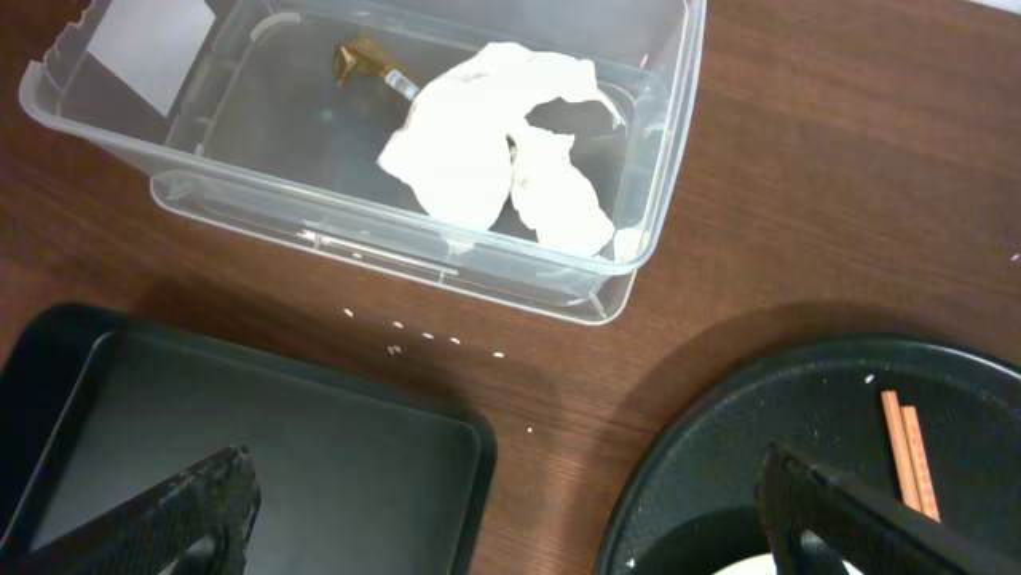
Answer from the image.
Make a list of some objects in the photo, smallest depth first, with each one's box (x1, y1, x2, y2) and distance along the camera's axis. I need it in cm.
- black round tray: [595, 335, 1021, 575], 30.6 cm
- orange stick: [901, 406, 940, 522], 31.2 cm
- black rectangular tray: [0, 305, 496, 575], 31.4 cm
- crumpled white tissue: [378, 43, 622, 256], 31.8 cm
- orange stick: [881, 391, 920, 511], 32.0 cm
- clear plastic container: [21, 0, 705, 324], 36.8 cm

